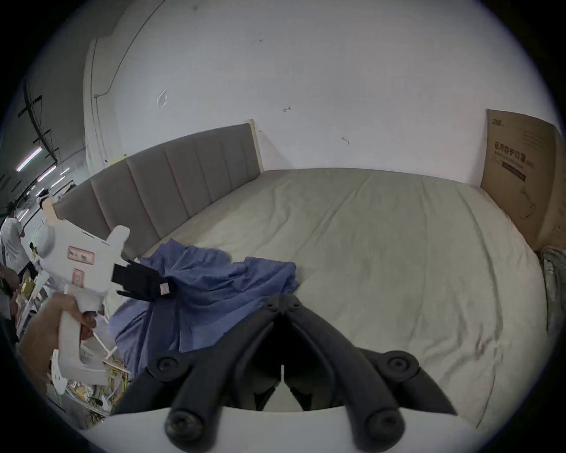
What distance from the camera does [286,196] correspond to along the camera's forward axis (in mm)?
677

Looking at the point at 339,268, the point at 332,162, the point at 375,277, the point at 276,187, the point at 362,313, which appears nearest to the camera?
the point at 362,313

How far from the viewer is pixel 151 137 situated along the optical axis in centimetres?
157.4

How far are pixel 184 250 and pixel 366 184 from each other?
0.745 meters

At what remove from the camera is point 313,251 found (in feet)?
1.242

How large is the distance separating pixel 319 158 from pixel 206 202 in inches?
27.62

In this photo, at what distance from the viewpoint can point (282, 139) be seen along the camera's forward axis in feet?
3.262

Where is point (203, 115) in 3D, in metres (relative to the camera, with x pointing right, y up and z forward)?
(-0.665, 0.931, 1.103)

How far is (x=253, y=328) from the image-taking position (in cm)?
7.0

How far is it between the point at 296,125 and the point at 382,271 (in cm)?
94.2

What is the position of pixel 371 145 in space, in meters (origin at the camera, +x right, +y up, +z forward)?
(0.492, 0.452, 0.776)

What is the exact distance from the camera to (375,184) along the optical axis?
645mm

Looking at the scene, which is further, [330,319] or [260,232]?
[260,232]

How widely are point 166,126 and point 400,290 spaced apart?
2241 mm

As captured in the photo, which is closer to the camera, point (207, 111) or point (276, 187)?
point (276, 187)

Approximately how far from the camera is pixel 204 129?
3.883 ft

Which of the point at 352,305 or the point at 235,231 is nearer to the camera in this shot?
the point at 352,305

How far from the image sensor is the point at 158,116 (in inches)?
51.35

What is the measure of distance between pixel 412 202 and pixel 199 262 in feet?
2.294

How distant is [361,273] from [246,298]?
223 millimetres

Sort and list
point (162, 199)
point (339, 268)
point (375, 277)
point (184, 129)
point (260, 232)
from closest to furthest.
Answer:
point (375, 277) < point (339, 268) < point (260, 232) < point (162, 199) < point (184, 129)

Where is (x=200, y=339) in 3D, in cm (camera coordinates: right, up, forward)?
(-13.6, -18.6, 21.3)

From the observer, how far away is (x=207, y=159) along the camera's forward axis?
2.371 ft
